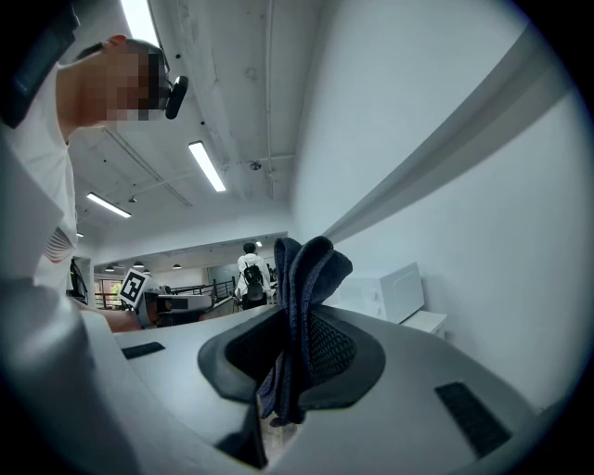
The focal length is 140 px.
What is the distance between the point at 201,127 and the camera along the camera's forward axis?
1678 mm

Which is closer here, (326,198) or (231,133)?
(326,198)

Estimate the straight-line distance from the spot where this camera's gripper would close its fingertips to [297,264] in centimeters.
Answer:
3.4

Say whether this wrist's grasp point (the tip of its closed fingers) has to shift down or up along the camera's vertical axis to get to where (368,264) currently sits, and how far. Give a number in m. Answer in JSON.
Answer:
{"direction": "down", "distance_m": 0.237}

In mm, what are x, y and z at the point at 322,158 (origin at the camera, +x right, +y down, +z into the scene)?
(259, -799, 1362)

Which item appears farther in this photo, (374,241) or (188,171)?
(188,171)

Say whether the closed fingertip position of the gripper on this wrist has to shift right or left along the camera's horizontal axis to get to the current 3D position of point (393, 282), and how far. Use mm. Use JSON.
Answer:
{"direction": "right", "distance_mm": 431}

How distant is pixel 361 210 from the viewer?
114.3cm

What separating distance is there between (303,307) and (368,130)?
3.234 feet

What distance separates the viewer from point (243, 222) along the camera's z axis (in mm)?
3672

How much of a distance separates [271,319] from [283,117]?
2.319m

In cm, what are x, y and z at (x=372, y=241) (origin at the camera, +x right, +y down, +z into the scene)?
(63.0, 6.7, 109.9)

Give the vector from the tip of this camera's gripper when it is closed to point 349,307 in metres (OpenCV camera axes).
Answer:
(0.331, 0.412, 0.688)

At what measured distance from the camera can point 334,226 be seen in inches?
61.13

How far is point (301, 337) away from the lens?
0.083 m

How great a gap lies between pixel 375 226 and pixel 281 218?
120.25 inches

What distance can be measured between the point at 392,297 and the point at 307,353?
0.628 m

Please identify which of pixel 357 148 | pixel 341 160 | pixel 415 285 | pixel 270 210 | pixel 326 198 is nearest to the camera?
pixel 415 285

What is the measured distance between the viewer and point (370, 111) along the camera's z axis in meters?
0.600

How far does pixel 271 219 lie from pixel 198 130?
8.687ft

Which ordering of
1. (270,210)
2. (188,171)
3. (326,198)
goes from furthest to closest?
(270,210)
(188,171)
(326,198)

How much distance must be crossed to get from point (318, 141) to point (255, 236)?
9.440 feet

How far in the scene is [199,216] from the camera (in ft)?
11.429

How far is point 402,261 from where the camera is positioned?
2.641ft

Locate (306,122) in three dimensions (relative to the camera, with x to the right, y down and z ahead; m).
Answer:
(0.114, -1.435, 1.532)

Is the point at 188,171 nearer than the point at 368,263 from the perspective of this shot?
No

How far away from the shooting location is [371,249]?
3.675 ft
